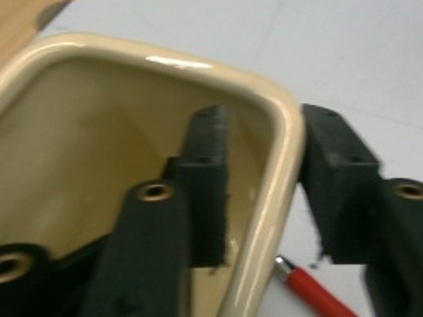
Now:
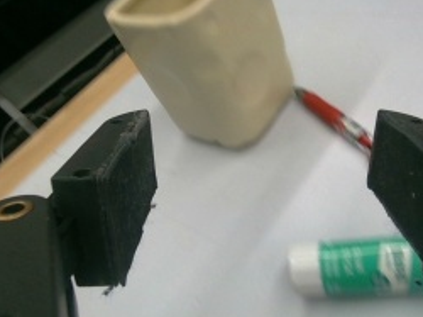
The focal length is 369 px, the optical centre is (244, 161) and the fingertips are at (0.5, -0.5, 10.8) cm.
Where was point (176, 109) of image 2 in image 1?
out of view
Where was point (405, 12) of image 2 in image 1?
[376, 110]
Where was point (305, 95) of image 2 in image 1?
[290, 272]
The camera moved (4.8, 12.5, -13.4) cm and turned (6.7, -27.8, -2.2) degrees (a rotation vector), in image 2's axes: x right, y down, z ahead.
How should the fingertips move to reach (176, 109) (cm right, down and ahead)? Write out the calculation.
Match in image 1: out of view, so can't triangulate
Depth by eye ≈ 26.0 cm
Right of the camera = (x − centre x) × depth / focal length = (176 − 244) × 26.0 / 369 = -4.8 cm
Down from the camera = (y − centre y) × depth / focal length = (109 − 161) × 26.0 / 369 = -3.7 cm
From the fingertips = (right, down, depth) − fingertips = (-4.8, -3.7, 26.0) − (0.5, -0.5, 10.8) = (-5.3, -3.2, 15.2) cm
Between the fingers? no
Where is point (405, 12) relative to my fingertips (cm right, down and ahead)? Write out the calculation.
Match in image 1: (376, 110)
Lens distortion: small
Without the rotation = (376, 110) rotated by (-6.7, 27.8, 2.2) degrees = (645, 155)
Disparity in x = 645 − 405 = 240 px
Pixels from centre = 645 − 244 = 401 px
Depth = (focal length × move right − pixels from centre × move ahead) / disparity = (369 × 4.8 − 401 × (-13.4)) / 240 = (1771.2 − (-5373.4)) / 240 = 7144.6 / 240 = 29.8 cm
Right of the camera ≈ 13.1 cm
Down from the camera ≈ -12.2 cm
From the fingertips = (right, down, depth) − fingertips = (13.1, -12.2, 29.8) − (0.5, -0.5, 10.8) = (12.6, -11.7, 19.0) cm
Between the fingers? no
